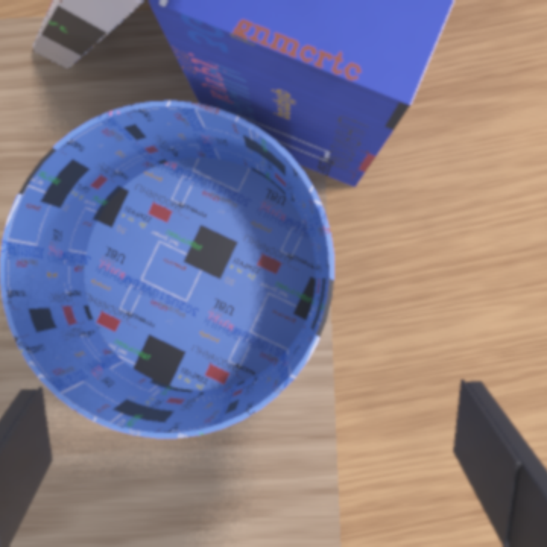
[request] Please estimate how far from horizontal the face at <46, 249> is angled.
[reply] around 89°
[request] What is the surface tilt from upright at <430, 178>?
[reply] around 90°
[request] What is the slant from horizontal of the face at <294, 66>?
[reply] around 89°
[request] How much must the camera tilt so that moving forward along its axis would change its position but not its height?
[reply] around 88°
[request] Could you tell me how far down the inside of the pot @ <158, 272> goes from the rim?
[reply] around 76 mm
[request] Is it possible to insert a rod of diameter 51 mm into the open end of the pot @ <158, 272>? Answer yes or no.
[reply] yes
